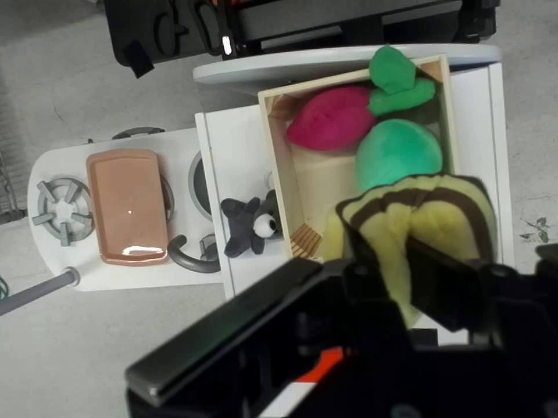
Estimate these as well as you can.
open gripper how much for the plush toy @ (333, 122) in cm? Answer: It measures about 4.4cm.
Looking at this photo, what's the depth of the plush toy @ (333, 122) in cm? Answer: Maybe 30.9cm.
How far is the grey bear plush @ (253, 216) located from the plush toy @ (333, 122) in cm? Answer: My estimate is 11.1cm.
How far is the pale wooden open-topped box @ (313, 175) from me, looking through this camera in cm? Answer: Estimated at 37.4cm.
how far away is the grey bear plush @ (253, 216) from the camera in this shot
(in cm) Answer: Close to 36.7cm.
